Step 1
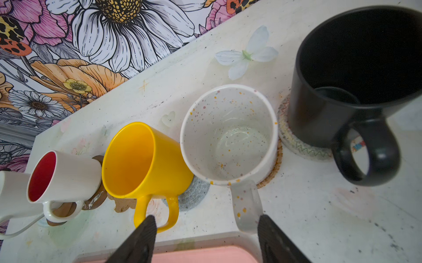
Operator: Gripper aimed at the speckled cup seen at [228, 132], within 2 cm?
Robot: No.
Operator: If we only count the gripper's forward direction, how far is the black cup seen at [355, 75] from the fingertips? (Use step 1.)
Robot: 10.3 cm.
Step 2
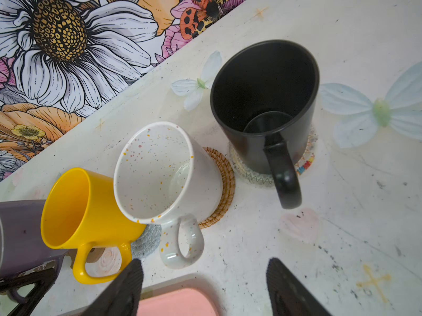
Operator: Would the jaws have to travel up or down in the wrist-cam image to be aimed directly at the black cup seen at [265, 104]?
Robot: Up.
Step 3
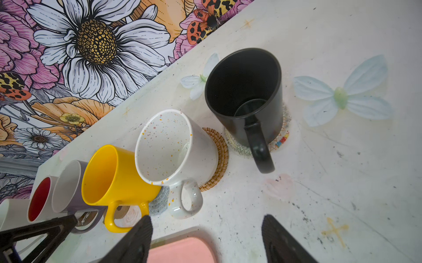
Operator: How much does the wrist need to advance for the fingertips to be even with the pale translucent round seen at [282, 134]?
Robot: 12.9 cm.
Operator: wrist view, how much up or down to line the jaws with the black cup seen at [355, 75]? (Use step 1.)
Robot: 7.4 cm up.
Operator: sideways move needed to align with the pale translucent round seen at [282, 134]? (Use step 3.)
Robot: 11.2 cm to the right.
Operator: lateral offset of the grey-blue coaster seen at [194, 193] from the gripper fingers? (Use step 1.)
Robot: 1.7 cm to the left.
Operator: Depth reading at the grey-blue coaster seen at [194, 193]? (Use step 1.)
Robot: 22.7 cm.
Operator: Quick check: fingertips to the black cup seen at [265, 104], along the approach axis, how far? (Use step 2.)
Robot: 14.7 cm.
